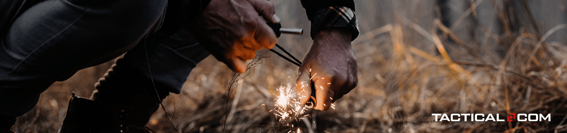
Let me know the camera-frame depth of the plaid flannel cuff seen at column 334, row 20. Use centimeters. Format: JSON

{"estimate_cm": 54.2}

